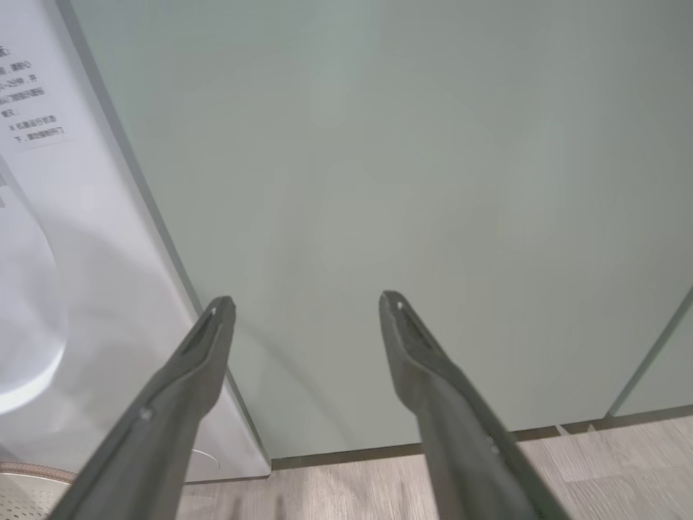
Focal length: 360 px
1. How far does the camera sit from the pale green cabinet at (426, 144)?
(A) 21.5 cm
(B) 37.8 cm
(A)
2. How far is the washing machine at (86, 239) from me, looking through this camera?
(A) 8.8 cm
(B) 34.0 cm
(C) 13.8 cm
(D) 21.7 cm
(D)
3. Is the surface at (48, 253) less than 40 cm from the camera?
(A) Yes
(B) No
(A)
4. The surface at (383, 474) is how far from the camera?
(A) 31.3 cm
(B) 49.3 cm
(B)
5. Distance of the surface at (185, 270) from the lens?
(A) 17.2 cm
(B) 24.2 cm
(B)
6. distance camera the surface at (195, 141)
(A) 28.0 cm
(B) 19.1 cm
(B)
